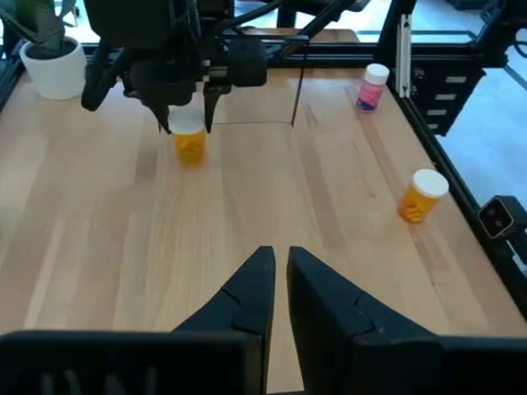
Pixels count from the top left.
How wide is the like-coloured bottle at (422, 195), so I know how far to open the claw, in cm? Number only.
4.4
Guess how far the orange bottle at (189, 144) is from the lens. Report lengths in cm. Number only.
45.7
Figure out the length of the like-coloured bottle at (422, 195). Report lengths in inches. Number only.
3.0
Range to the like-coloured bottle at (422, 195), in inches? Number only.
18.0
